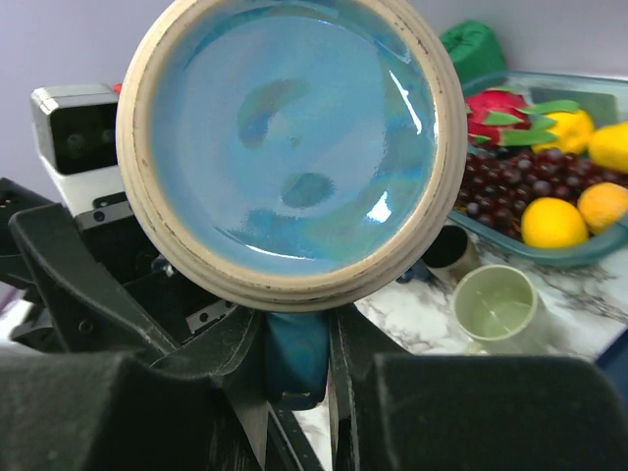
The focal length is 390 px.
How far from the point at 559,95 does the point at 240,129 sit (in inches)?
23.14

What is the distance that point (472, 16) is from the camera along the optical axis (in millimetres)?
676

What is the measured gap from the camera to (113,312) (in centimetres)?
16.2

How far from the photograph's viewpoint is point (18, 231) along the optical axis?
17.3 cm

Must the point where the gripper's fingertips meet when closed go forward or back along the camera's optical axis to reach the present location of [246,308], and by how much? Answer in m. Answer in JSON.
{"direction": "back", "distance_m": 0.040}

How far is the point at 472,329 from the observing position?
43.9cm

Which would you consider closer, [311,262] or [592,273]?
[311,262]

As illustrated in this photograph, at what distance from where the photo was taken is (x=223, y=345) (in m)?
0.091

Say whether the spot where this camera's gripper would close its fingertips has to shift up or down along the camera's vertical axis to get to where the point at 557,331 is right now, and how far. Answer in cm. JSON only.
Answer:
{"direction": "down", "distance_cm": 8.7}

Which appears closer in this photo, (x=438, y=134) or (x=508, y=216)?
(x=438, y=134)

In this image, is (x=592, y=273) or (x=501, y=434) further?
(x=592, y=273)

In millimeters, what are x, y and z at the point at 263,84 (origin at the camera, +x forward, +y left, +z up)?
(88, 12, 35)

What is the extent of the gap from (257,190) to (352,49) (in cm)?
3.9

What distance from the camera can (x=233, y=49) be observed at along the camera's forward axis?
0.088 meters

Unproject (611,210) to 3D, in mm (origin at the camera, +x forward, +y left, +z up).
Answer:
(412, -320, 29)

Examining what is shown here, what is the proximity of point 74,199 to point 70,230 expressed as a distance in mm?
39

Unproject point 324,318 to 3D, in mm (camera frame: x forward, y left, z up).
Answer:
(103, -2, -22)

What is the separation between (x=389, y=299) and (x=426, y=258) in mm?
125

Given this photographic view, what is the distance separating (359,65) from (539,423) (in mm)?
78

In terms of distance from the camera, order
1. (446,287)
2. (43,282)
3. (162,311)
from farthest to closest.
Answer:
(446,287) → (162,311) → (43,282)

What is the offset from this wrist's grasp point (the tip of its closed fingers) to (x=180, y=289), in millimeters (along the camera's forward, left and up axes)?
(82, 76, -12)

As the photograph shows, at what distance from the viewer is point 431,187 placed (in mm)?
87

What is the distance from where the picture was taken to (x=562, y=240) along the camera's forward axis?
429 millimetres

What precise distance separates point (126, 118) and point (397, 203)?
0.065 m

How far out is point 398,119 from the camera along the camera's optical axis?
0.087 m

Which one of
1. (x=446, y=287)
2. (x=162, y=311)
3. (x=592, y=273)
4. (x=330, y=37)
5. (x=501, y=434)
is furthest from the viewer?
(x=446, y=287)

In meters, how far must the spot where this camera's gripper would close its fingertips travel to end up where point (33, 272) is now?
0.126
